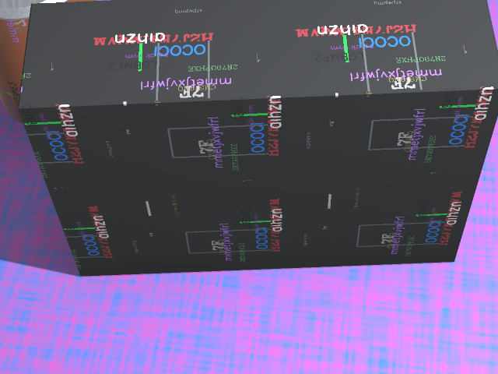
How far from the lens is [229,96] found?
42.8cm

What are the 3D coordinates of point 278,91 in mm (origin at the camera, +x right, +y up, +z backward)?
(13, 42, -429)

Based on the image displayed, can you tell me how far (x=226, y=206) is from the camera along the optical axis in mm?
501

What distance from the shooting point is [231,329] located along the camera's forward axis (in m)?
0.540

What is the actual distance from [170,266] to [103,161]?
0.354 feet

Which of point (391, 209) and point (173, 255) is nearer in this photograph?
point (391, 209)

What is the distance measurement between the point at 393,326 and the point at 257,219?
99 mm

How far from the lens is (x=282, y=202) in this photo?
50.0cm

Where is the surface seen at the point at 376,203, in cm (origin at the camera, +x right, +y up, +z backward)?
(6.6, -0.9, -50.3)

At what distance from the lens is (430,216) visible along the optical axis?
0.515 m

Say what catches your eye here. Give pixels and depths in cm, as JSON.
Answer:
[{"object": "box", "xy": [259, 129], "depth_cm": 44.7}]

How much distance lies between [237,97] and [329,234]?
129 mm

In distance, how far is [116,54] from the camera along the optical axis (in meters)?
0.443

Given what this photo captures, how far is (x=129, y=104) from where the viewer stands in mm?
428

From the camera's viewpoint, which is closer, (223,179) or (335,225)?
(223,179)

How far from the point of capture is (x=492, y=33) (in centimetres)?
44.3

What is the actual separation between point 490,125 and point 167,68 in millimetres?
150

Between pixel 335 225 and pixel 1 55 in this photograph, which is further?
pixel 1 55
